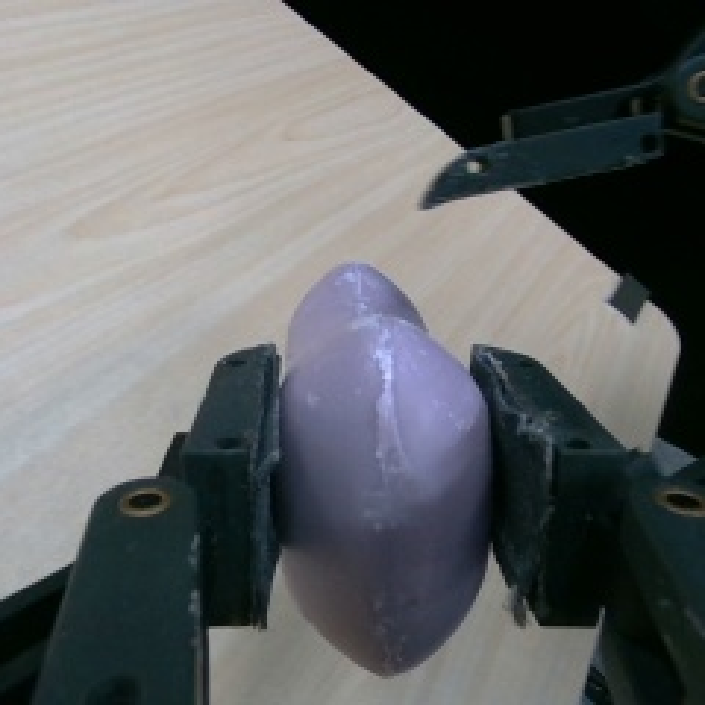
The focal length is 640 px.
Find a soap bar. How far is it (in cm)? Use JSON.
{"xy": [386, 445], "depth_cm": 7.7}
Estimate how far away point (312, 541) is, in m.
0.082
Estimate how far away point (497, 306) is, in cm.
34.4
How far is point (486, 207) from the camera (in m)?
0.404
